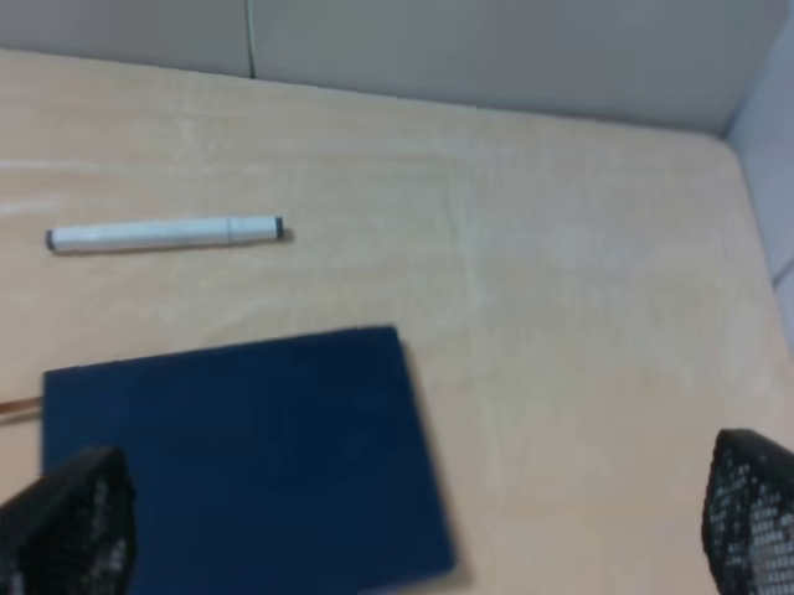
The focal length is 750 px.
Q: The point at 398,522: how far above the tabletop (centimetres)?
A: about 1.8 centimeters
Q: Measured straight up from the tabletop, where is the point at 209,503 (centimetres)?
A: about 1.8 centimeters
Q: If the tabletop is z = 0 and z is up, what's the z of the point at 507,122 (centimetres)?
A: about 0.0 centimeters
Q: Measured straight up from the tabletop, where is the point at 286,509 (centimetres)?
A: about 1.8 centimeters
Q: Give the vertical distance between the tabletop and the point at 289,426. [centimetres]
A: about 1.7 centimeters
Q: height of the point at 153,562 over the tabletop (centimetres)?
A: about 1.8 centimeters
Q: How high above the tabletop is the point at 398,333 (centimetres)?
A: about 0.0 centimeters
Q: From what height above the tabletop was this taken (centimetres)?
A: about 42.6 centimeters
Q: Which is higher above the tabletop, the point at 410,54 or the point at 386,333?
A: the point at 410,54
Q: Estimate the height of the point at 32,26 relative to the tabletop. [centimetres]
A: about 2.1 centimeters
